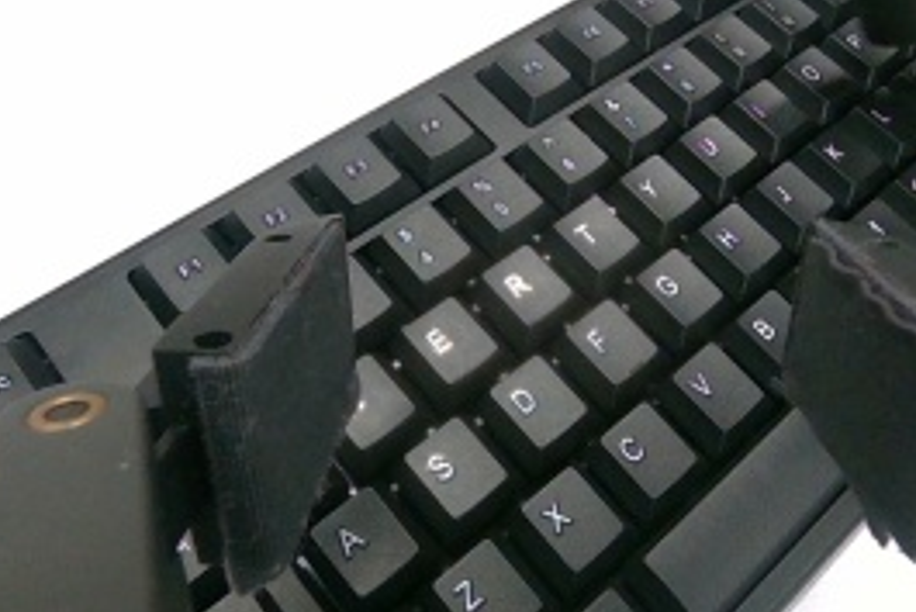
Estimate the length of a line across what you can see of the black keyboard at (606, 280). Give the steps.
Physical size: about 13.1 cm
Edge pixels: (479, 54), (786, 600)
Apparent size = sqrt((786 - 479)^2 + (600 - 54)^2) = 626 px
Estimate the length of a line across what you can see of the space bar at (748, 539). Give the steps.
Physical size: about 1.6 cm
Edge pixels: (706, 497), (772, 563)
Apparent size = sqrt((772 - 706)^2 + (563 - 497)^2) = 93 px
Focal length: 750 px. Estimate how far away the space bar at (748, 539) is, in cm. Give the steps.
Distance = focal length * physical size / apparent size = 750 * 1.6 / 93 = 12.9 cm
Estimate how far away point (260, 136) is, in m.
0.178
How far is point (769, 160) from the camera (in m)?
0.169
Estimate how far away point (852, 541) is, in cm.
14.9
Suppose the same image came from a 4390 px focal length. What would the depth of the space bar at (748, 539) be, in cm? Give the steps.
Distance = focal length * physical size / apparent size = 4390 * 1.6 / 93 = 75.5 cm
